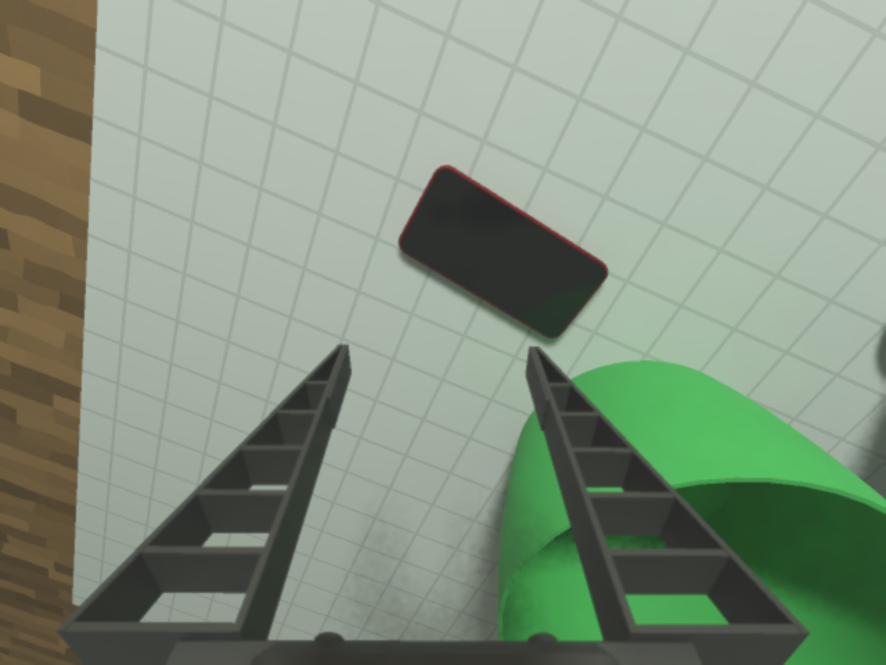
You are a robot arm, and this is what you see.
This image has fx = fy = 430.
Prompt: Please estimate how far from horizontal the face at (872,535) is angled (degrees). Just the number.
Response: 85

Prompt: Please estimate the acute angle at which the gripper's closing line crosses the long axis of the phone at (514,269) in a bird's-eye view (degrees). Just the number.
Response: 29

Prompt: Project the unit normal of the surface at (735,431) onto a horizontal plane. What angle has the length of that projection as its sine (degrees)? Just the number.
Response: 86

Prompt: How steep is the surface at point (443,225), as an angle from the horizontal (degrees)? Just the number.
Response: 0

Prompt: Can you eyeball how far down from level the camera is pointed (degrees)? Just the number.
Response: 65

